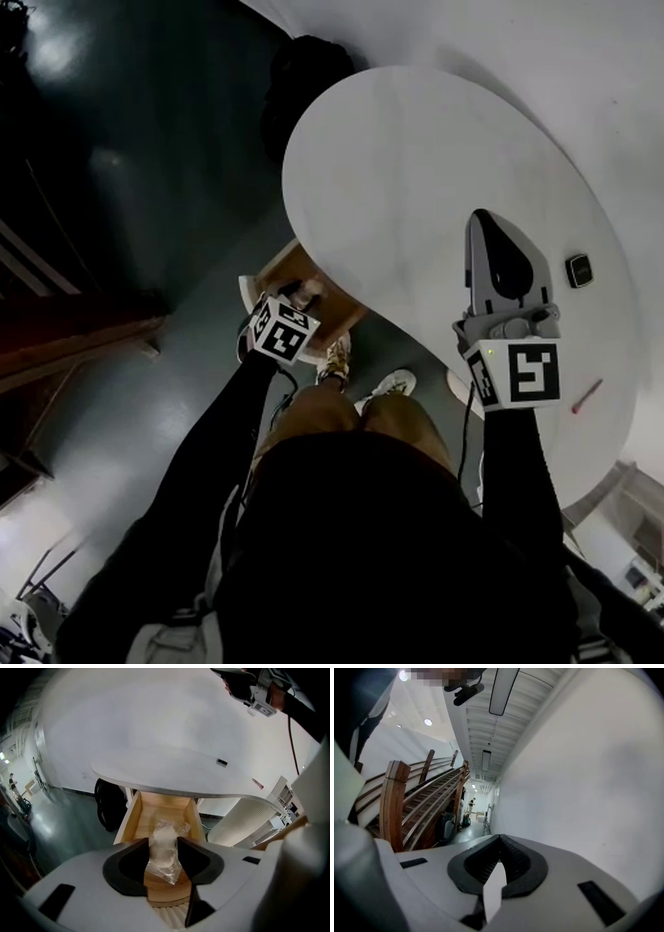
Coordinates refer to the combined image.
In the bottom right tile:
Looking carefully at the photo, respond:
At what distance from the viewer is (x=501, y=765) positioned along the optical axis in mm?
2681

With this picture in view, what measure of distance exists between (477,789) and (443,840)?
2157mm

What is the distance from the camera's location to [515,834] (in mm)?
1056

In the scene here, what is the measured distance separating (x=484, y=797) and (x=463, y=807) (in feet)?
3.232

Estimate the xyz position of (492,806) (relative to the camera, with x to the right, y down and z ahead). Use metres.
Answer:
(-0.235, 0.225, 2.936)

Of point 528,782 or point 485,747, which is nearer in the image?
point 528,782

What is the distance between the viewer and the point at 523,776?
1069 mm

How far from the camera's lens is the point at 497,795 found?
8.711 ft

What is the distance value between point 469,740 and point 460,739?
19.2 centimetres

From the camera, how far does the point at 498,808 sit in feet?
7.399

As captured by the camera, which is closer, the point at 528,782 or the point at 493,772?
the point at 528,782

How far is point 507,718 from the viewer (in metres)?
1.010

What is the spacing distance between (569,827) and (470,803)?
3.107 metres

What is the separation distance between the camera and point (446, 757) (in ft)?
8.614

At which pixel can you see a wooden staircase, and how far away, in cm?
[425, 801], 126.3 cm

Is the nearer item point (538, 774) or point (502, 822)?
point (538, 774)

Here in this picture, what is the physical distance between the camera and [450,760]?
2848 mm

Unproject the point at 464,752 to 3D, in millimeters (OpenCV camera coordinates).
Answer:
(-972, -1327, 2003)
